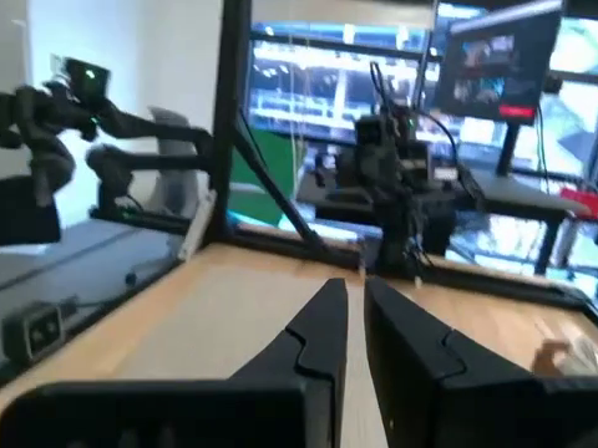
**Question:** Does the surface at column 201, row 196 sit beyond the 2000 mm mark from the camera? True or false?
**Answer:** false

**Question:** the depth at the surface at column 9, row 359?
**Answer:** approx. 413 mm

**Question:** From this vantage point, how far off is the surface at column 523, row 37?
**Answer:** approx. 1051 mm

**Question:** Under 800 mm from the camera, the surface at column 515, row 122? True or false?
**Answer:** false

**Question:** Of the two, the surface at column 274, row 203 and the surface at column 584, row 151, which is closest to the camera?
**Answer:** the surface at column 274, row 203

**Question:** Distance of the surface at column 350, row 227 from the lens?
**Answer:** approx. 1034 mm

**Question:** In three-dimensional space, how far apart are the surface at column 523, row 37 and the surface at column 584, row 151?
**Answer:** approx. 3052 mm

